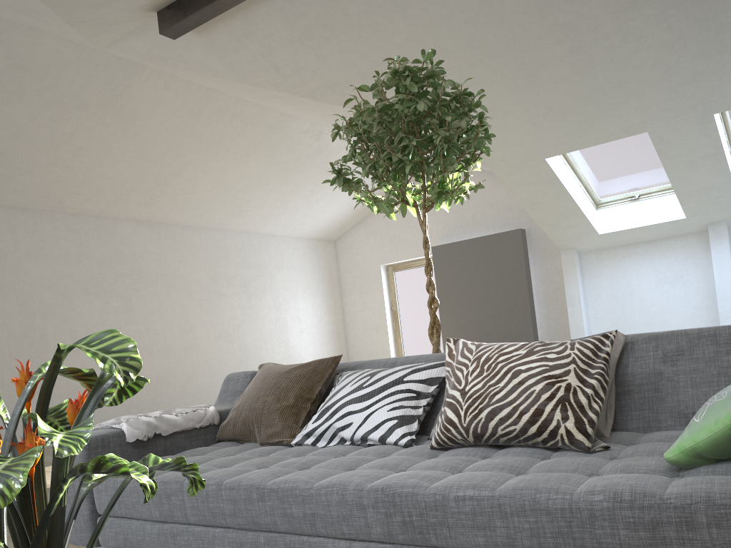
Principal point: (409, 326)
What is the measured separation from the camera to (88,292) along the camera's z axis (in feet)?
25.8

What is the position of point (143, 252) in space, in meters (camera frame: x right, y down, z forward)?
(-3.60, -1.00, 8.58)

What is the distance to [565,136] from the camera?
6340 millimetres

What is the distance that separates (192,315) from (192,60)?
4.21 m

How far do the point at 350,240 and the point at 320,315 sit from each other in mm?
1536

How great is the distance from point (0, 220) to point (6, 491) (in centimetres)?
777

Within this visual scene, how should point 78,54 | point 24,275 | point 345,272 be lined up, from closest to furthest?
point 78,54 → point 24,275 → point 345,272

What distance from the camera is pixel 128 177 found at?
7.63m

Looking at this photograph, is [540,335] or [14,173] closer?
[14,173]

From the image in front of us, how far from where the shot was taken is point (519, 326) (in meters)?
9.80

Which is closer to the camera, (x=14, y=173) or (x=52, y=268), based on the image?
(x=14, y=173)

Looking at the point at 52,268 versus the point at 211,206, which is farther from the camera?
the point at 211,206

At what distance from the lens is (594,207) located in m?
8.10

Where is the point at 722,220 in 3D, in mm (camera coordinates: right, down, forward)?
(3741, -1271, 7561)

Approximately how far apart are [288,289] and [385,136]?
27.2 feet

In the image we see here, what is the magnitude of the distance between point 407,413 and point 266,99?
18.6 feet

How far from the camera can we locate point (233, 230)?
9.95 metres

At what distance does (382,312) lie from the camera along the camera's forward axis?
11564 mm

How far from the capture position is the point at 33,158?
6650 millimetres

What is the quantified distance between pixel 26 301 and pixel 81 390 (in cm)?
122

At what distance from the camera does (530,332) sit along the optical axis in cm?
971

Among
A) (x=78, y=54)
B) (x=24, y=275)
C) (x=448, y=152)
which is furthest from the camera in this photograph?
(x=24, y=275)

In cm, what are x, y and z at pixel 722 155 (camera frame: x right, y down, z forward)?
(316, -173, 639)
